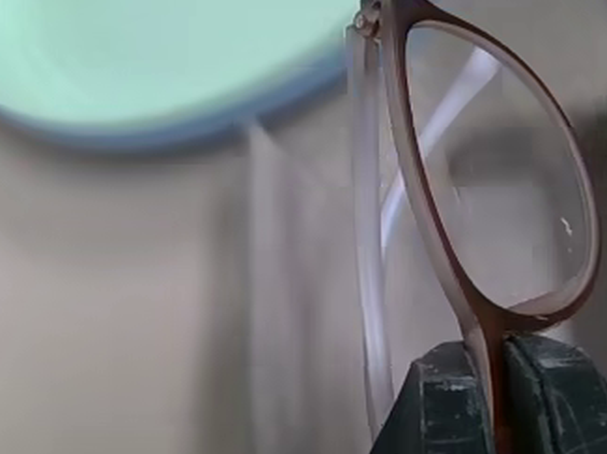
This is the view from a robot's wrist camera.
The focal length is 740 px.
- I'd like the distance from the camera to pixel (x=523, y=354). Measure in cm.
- Depth: 9 centimeters.
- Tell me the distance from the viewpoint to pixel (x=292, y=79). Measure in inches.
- About 9 inches from the camera.
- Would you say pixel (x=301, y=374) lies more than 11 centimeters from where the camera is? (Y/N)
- Y
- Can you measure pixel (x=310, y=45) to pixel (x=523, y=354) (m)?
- Around 0.16 meters.
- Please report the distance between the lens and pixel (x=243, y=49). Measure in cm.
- Close to 24 centimeters.
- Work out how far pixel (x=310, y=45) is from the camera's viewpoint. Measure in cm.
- That's 22 centimeters.
